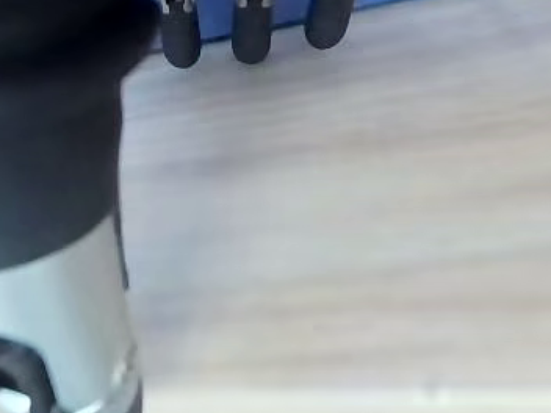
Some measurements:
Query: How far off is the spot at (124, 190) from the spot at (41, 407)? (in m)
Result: 0.080
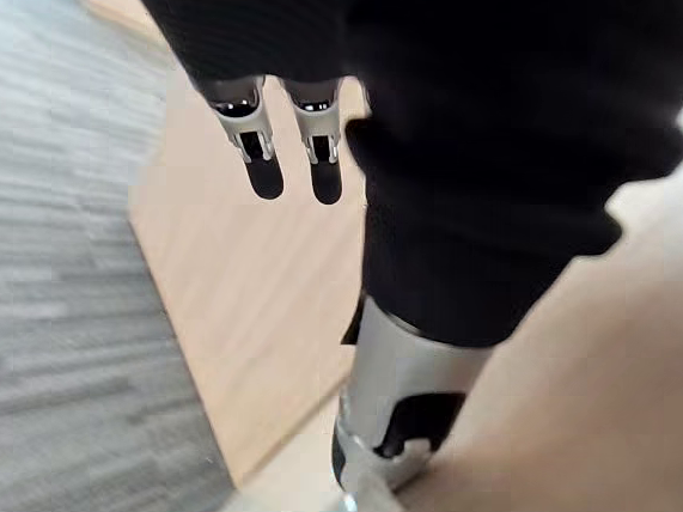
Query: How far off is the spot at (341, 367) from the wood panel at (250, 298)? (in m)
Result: 0.276
